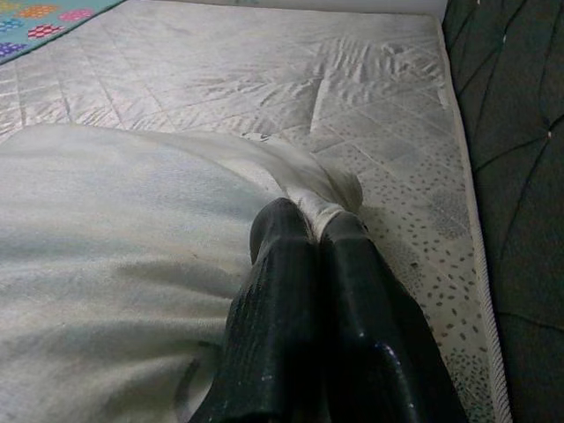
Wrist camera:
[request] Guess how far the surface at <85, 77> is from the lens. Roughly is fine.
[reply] 37 in
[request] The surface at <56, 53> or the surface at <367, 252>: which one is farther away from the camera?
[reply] the surface at <56, 53>
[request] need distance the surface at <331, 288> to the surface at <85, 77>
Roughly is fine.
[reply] 43 in
